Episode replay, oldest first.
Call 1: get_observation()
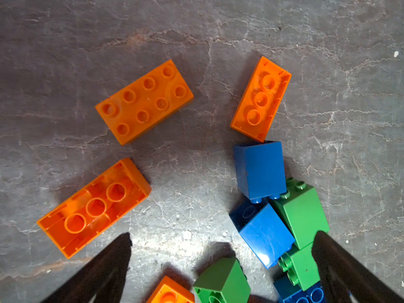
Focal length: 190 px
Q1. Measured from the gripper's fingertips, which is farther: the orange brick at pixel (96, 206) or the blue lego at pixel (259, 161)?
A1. orange brick

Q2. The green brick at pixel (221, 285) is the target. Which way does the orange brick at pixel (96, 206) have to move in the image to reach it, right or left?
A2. right

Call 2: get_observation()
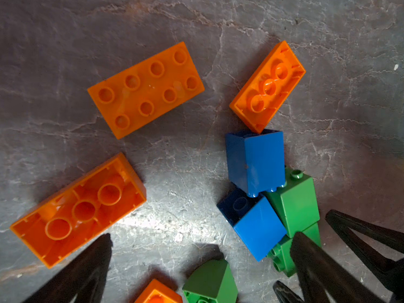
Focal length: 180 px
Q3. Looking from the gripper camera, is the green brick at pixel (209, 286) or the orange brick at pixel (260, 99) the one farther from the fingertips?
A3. orange brick

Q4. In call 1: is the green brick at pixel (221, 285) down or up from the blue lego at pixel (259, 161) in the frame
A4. down

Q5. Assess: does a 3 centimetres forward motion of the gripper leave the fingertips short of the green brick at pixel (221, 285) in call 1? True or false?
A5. False.

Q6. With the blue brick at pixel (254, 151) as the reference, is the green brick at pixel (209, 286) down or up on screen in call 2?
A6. down

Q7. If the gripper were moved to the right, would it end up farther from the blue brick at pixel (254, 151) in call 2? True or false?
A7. False.

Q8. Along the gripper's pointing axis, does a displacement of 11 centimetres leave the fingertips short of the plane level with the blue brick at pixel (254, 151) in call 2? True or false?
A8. False.

